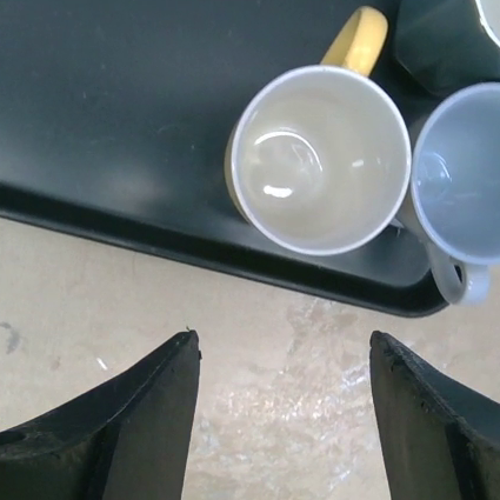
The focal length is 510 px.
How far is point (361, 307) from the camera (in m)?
0.349
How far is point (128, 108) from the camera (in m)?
0.295
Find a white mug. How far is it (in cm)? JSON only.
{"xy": [485, 200], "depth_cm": 28.8}
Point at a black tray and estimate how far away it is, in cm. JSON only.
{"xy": [65, 97], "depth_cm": 28.7}
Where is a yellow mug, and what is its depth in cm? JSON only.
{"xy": [318, 147], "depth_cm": 30.8}
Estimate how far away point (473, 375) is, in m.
0.377
